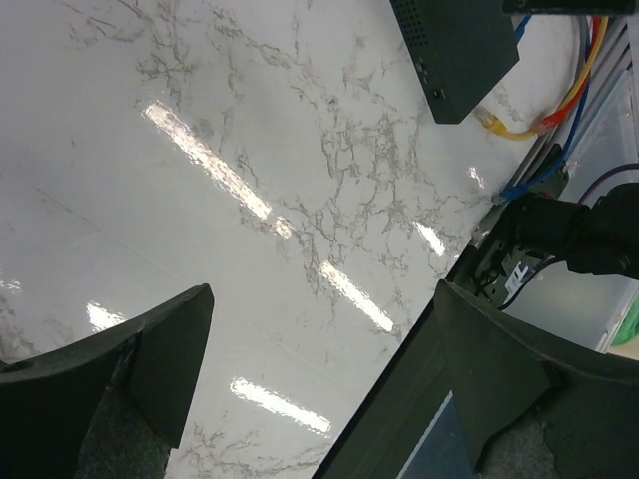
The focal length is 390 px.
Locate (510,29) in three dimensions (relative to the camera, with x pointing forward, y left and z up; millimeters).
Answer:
(339, -162, 185)

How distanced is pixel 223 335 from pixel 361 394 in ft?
0.568

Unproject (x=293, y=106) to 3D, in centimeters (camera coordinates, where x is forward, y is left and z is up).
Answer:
(26.4, 2.2, 9.1)

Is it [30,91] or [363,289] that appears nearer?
[30,91]

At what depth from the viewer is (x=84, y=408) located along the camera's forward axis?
71 mm

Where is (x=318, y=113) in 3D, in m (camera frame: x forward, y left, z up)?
(0.276, 0.005, 0.091)

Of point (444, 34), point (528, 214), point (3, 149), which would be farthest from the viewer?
point (528, 214)

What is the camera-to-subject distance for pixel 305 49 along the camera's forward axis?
259mm

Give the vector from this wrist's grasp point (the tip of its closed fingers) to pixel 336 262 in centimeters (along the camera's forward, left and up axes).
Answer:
(17.2, -1.1, 0.1)

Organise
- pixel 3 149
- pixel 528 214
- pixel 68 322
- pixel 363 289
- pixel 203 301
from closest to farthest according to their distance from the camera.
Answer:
pixel 203 301 < pixel 3 149 < pixel 68 322 < pixel 363 289 < pixel 528 214

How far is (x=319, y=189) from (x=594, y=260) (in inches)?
11.06

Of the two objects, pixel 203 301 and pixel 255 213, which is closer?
pixel 203 301

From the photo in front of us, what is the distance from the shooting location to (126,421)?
86 mm

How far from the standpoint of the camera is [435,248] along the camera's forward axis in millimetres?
393

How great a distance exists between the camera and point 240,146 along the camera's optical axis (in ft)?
0.818

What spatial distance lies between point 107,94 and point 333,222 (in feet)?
0.566

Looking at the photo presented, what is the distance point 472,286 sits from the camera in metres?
0.441

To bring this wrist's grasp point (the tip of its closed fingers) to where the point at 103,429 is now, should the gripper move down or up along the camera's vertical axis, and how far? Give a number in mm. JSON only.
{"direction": "down", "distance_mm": 19}

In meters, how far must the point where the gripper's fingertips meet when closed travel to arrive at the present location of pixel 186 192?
0.130

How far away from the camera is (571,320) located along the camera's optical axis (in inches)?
25.60

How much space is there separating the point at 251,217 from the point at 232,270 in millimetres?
39

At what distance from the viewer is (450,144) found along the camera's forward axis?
368 millimetres

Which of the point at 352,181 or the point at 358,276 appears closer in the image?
the point at 352,181

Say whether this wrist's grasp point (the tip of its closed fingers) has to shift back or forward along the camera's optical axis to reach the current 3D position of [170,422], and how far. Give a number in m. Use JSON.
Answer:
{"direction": "back", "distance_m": 0.040}

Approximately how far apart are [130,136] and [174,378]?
152 mm

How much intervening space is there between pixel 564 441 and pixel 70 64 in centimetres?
24.0

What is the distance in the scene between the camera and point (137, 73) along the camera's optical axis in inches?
8.13
